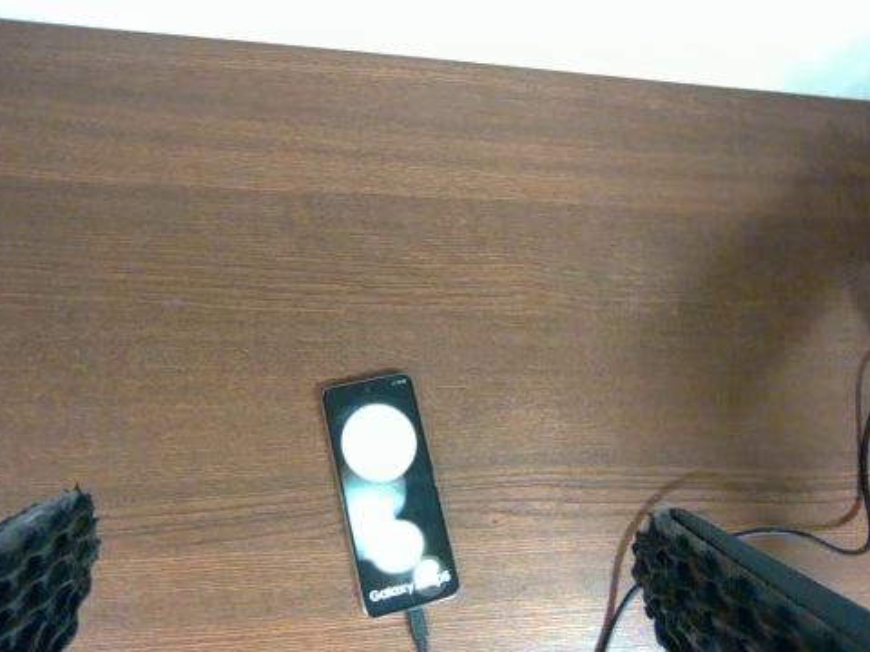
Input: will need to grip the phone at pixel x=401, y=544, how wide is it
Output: about 7.0 centimetres
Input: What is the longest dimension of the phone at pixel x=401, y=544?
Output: about 16.5 centimetres
